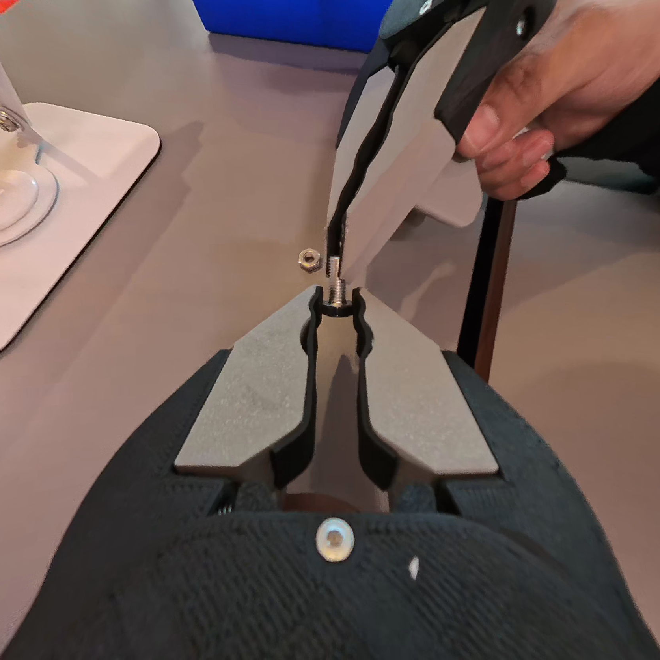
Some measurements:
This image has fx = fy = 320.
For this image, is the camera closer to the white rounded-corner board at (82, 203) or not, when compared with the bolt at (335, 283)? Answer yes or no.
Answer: No
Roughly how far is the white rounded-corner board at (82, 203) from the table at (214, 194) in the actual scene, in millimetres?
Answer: Approximately 101 mm
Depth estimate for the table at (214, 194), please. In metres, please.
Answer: Approximately 0.25 m
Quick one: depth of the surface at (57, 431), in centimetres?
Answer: Approximately 19 cm
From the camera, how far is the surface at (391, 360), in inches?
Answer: Approximately 4 in
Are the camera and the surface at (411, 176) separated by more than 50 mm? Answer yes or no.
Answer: Yes
